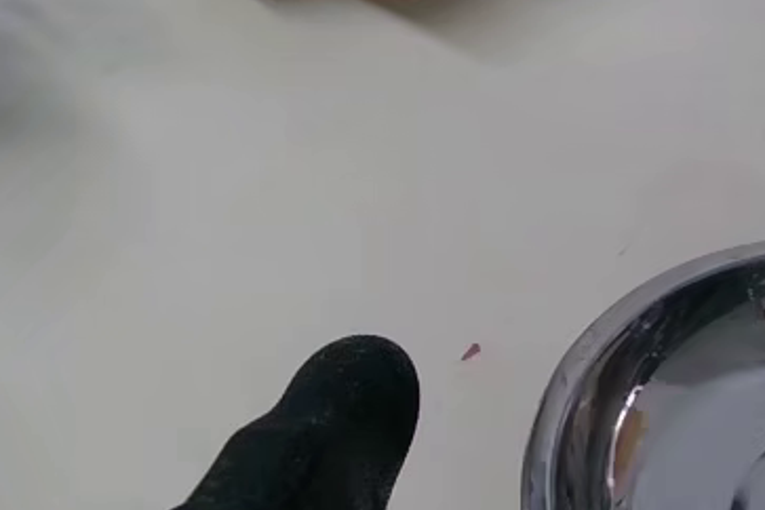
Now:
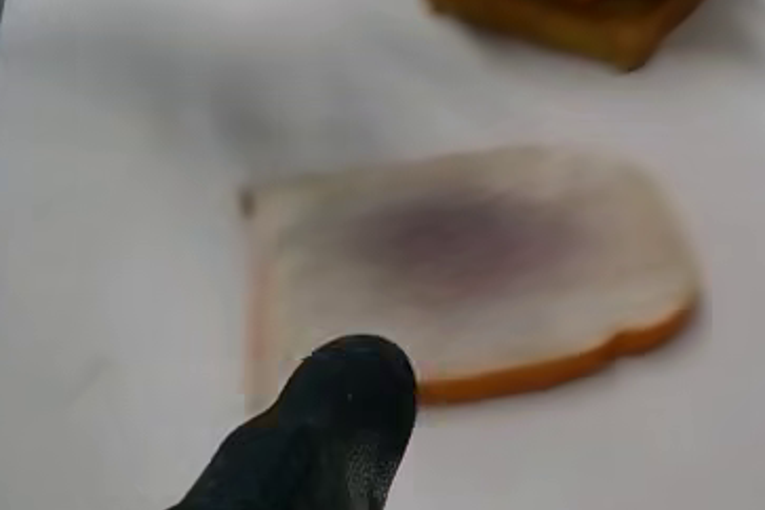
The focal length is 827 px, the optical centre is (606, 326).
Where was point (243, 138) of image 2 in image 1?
[6, 101]
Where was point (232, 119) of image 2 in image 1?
out of view
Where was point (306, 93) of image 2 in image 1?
[74, 55]
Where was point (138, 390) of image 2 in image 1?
out of view
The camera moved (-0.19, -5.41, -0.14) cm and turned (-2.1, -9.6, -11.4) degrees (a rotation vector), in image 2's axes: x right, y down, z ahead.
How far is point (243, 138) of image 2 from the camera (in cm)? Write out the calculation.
Match in image 1: (6, 101)
Lens distortion: too large to triangulate
Estimated depth ≈ 31.8 cm
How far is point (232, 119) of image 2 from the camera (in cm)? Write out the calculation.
Match in image 1: out of view, so can't triangulate
Estimated depth ≈ 32.7 cm
